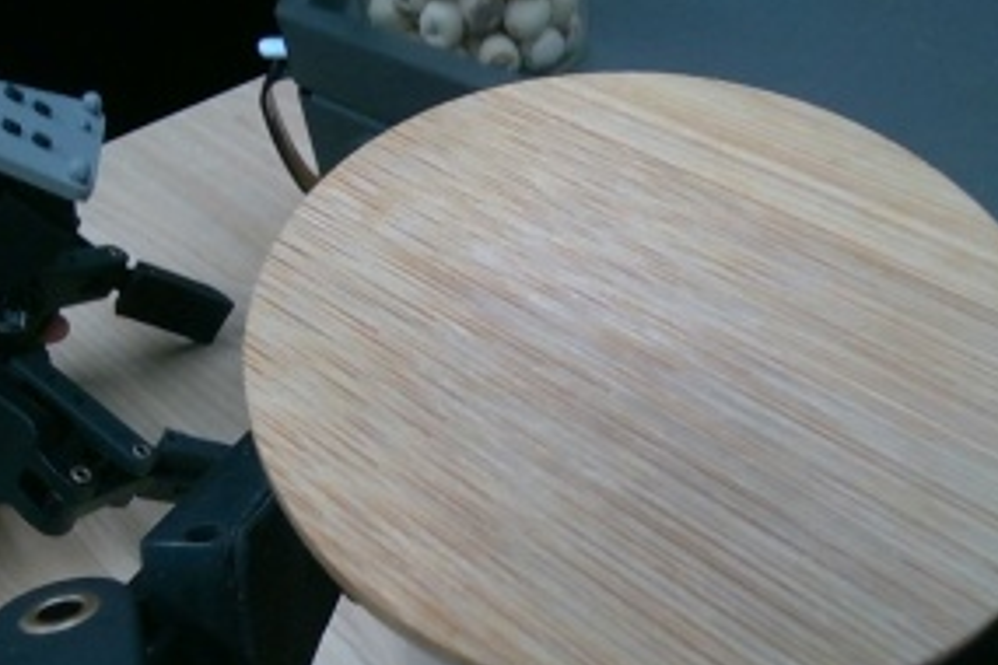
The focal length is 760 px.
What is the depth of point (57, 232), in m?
0.207
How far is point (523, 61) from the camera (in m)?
0.203
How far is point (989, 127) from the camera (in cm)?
18.2
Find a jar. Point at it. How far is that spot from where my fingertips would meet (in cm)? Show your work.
Where the fingertips would meet: at (591, 439), depth ≈ 11.2 cm
Jar: at (509, 19), depth ≈ 19.5 cm
Forward = object depth - fingertip depth = 19.5 - 11.2 = 8.3 cm
Right of the fingertips ≈ -1.4 cm
Down from the fingertips ≈ -10.3 cm
Total distance = sqrt(forward^2 + right^2 + down^2) = sqrt(8.3^2 + (-1.4)^2 + (-10.3)^2) = 13.3 cm
